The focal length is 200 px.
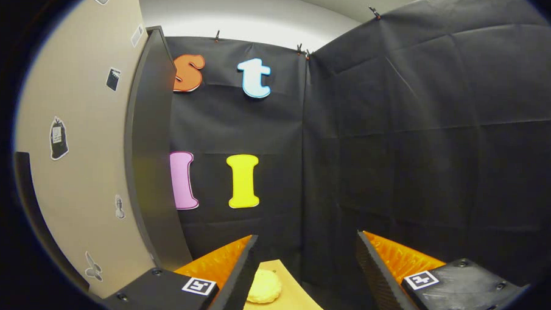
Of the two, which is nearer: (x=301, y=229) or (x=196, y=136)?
(x=196, y=136)

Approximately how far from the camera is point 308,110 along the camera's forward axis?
1.031 m

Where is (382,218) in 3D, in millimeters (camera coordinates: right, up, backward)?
(384, -274, -605)

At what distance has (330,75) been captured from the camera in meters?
0.865

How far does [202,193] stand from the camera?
86.8 centimetres

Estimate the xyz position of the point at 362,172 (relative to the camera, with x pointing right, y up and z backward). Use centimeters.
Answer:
(33.7, -7.8, -70.3)

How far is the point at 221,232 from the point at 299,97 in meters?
0.938

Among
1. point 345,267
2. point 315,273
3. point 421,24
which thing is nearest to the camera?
point 421,24

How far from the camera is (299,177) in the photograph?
1058 millimetres

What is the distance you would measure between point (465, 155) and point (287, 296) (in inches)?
30.61

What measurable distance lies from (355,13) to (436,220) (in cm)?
237.4

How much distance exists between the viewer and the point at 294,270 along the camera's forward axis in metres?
1.047

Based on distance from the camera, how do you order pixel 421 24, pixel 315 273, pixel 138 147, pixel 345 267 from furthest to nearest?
pixel 315 273 > pixel 345 267 > pixel 421 24 > pixel 138 147

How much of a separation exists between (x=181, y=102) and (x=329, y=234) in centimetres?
101.9

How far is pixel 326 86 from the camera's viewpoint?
896mm

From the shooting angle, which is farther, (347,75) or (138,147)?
(347,75)

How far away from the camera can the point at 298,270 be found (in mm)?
1059

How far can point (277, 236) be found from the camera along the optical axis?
100.5cm

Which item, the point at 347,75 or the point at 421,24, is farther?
the point at 347,75

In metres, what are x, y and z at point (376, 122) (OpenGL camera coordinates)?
(0.370, 0.135, -0.641)

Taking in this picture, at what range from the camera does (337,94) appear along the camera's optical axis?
2.707 feet

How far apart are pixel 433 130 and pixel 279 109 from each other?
0.772 meters

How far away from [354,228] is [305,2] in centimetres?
226.2
